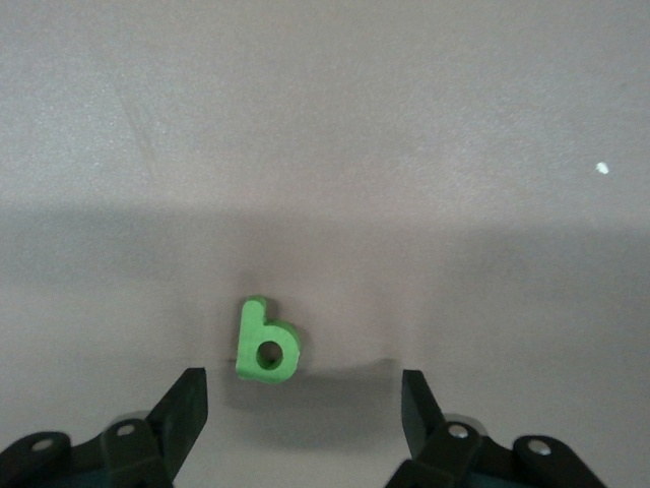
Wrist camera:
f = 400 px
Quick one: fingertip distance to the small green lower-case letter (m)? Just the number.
0.038
